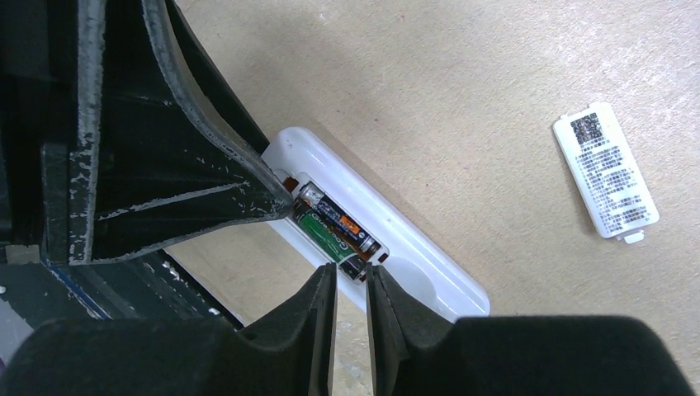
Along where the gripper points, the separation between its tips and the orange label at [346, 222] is 2.5 cm.
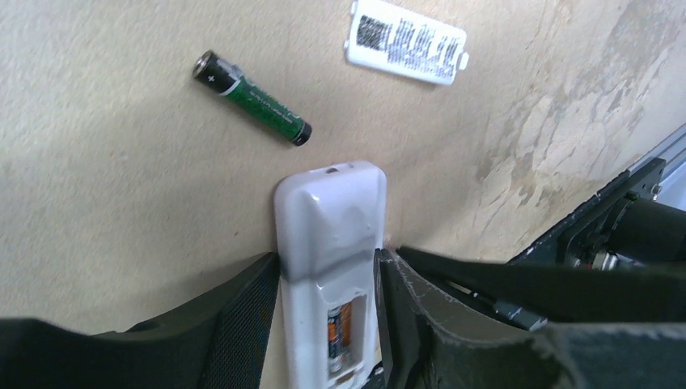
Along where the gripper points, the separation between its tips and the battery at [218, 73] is 1.7 cm.
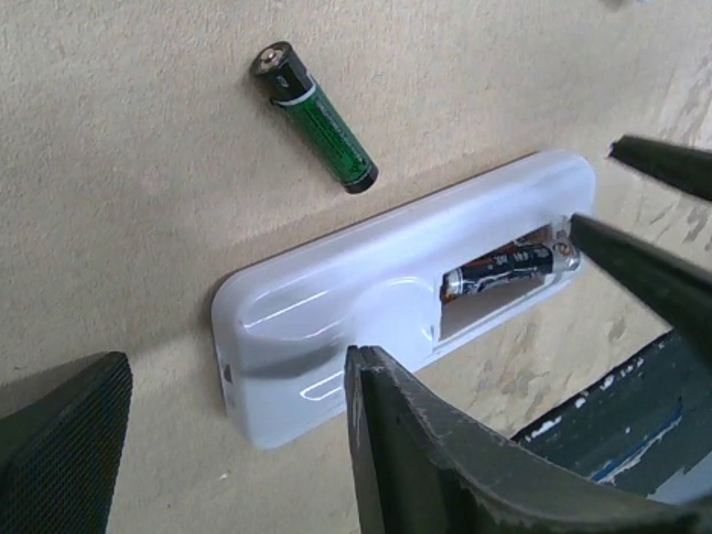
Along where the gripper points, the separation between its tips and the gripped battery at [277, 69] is 3.7 cm.
